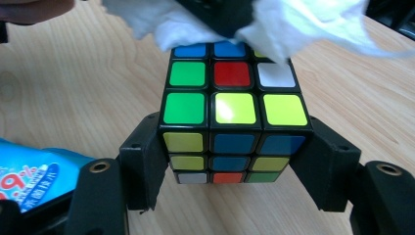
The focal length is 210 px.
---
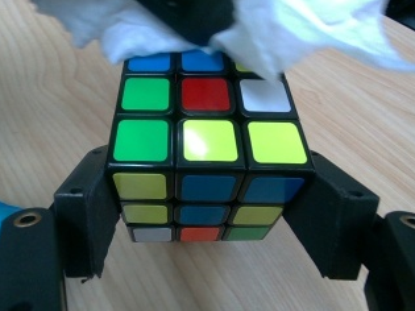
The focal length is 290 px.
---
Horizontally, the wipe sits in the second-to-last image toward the right.
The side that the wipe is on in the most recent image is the right.
